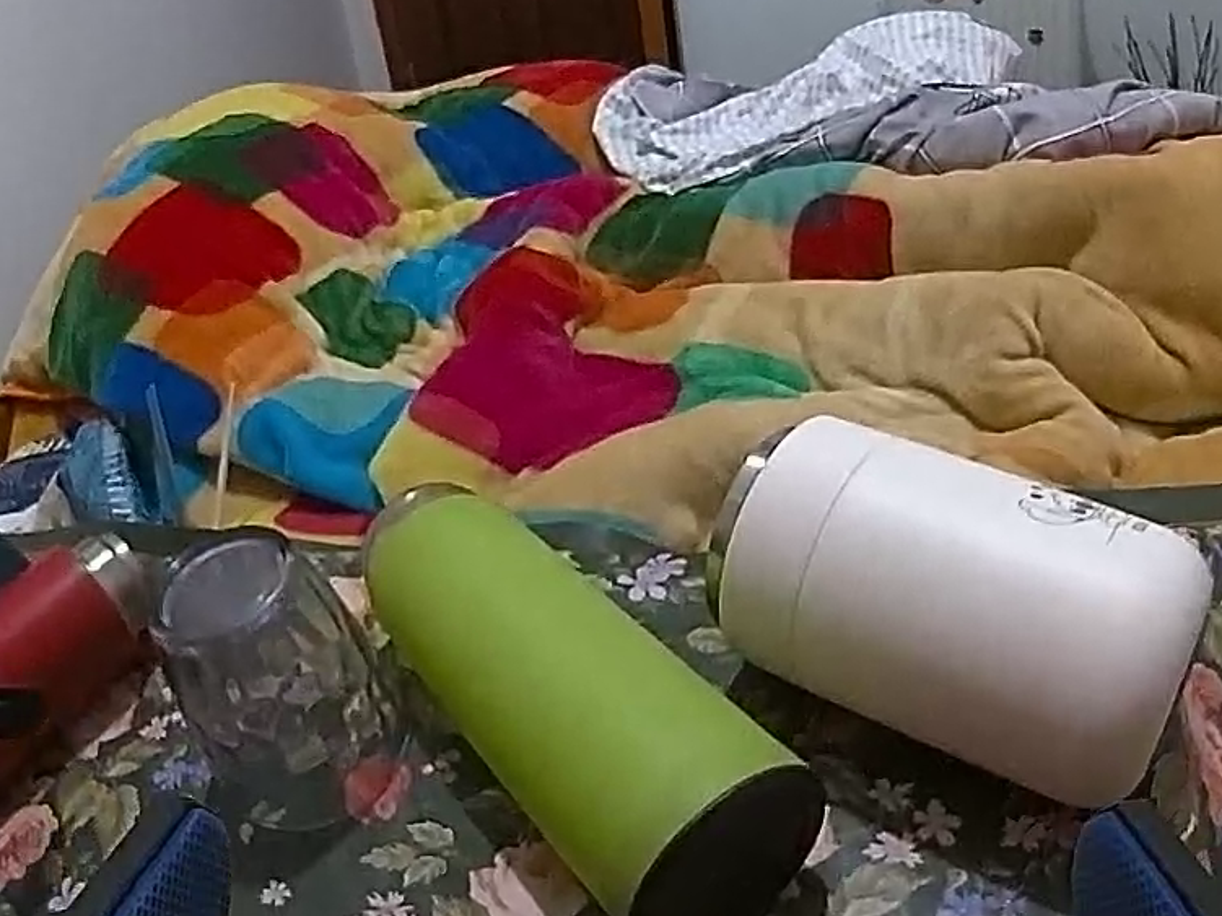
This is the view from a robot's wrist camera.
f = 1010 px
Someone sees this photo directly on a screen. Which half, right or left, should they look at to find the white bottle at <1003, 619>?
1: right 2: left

1

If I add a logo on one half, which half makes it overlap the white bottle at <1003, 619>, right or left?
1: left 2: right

2

